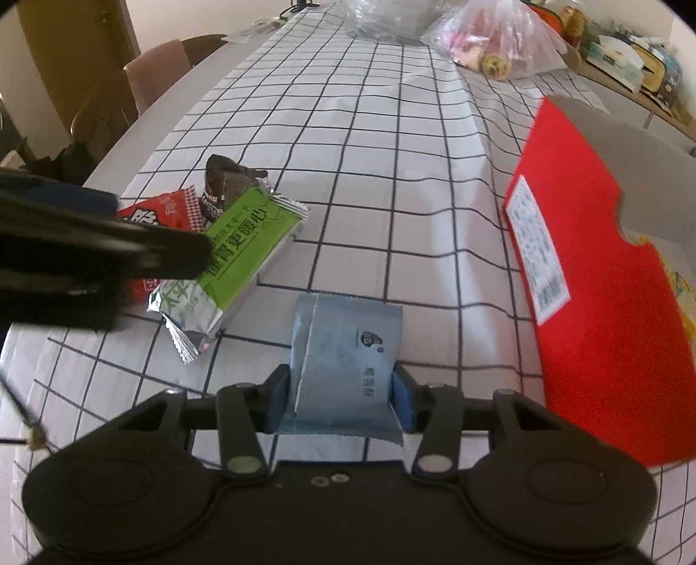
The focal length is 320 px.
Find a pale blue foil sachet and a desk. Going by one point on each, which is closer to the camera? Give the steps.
Pale blue foil sachet: pixel (348, 361), depth ≈ 12.2 cm
Desk: pixel (370, 174), depth ≈ 25.4 cm
Comparison: 12.2 < 25.4
Answer: pale blue foil sachet
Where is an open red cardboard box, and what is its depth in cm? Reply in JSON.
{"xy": [600, 313], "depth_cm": 11.6}
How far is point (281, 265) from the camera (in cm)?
21.1
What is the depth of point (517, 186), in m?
0.201
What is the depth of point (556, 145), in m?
0.143
